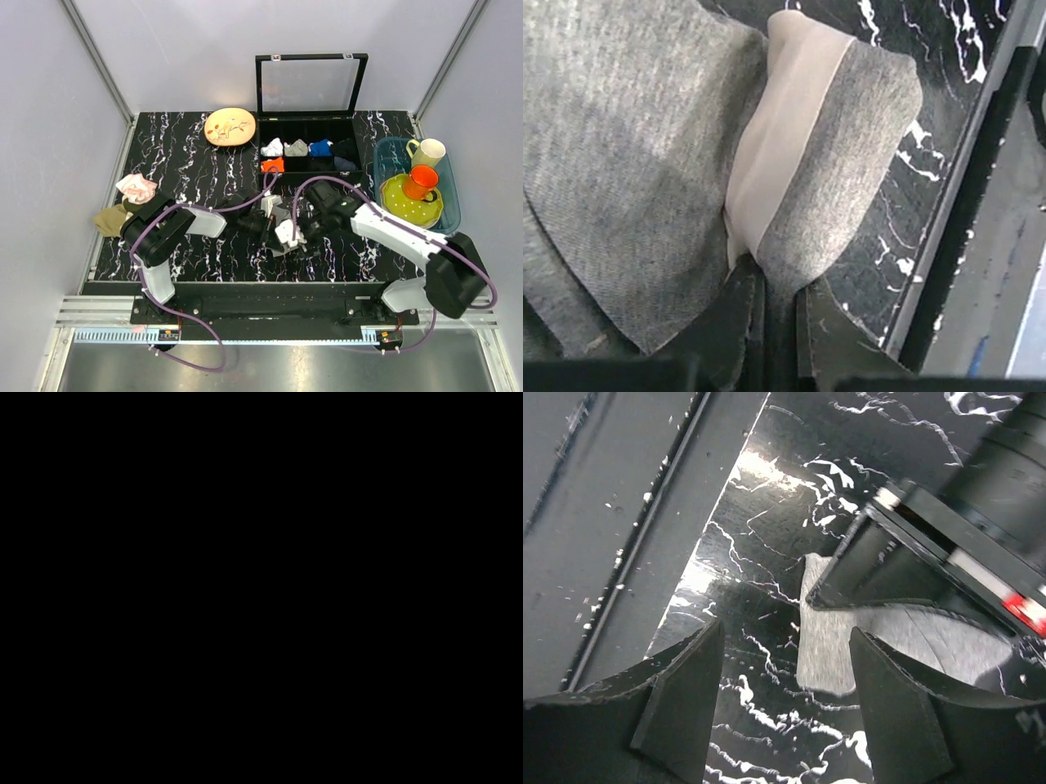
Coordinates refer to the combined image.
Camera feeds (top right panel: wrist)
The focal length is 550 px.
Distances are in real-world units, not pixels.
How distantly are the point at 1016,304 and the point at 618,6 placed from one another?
314 millimetres

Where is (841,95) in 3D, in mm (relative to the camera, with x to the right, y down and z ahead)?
(12, -21, 118)

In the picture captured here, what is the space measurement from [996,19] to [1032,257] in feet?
0.534

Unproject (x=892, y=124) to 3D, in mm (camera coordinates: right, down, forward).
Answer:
(25, -16, 125)

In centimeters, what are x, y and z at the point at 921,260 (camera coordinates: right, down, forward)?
(6.9, 3.3, 27.7)

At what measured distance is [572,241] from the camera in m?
0.109

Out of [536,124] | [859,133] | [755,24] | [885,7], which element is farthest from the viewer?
[885,7]

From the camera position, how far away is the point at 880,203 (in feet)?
0.688

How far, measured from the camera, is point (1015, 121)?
0.306m

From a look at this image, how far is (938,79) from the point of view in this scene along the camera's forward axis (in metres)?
0.232

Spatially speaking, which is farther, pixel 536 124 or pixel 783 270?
pixel 783 270

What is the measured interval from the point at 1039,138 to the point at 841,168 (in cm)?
26.3

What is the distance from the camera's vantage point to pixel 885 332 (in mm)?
227

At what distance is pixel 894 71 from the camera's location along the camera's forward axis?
12.1 cm

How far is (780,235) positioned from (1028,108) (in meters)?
0.252

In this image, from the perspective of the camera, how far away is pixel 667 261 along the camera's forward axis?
0.425 ft

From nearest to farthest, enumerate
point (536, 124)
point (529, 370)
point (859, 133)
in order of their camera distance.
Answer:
point (529, 370) < point (536, 124) < point (859, 133)

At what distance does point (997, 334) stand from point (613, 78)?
287 mm

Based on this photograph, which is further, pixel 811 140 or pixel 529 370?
pixel 811 140

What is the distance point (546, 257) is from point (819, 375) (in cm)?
6.1

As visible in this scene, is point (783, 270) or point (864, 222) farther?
point (864, 222)

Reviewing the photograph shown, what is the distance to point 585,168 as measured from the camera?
10.9cm

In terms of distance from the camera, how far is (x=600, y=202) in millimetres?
113
